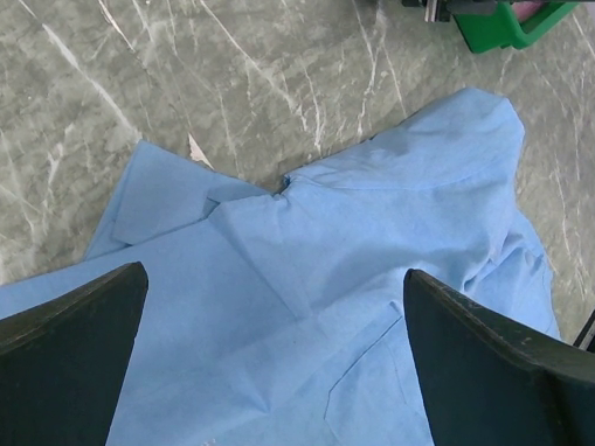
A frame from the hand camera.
Question: Along the viewing direction, how far away is point (502, 48)?
A: 1.749 meters
B: 3.247 meters
C: 0.508 meters
D: 0.942 meters
Answer: C

Question: Point (235, 431) — depth?
A: 0.323 meters
B: 0.679 meters
Answer: A

Question: I want to know how far point (364, 129) is from the camera.
A: 0.270 meters
B: 0.411 meters
Answer: B

Question: Who's closer to the camera, point (540, 276) or point (313, 412)?
A: point (313, 412)
B: point (540, 276)
Answer: A

